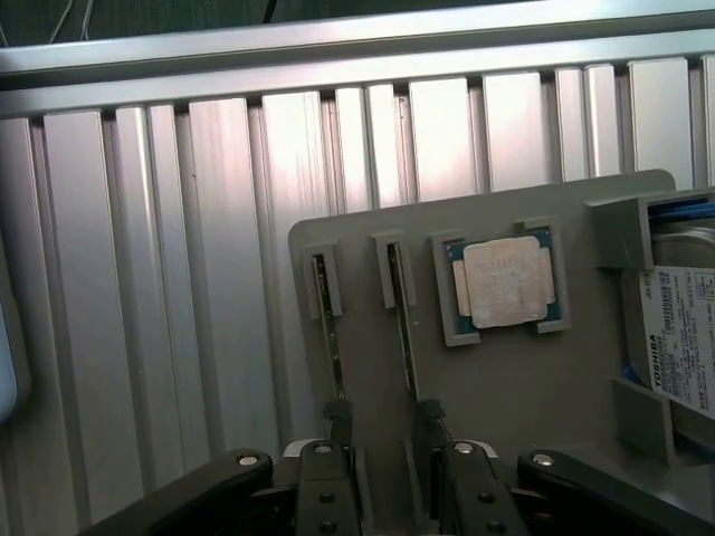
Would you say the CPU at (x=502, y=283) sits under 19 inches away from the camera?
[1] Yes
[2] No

1

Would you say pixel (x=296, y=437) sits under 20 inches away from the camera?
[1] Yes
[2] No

1

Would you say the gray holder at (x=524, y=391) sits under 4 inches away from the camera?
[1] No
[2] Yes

1

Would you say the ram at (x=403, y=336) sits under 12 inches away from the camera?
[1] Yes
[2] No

1

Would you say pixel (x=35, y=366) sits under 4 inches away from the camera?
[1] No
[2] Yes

1

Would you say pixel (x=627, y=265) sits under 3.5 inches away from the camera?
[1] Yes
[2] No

2

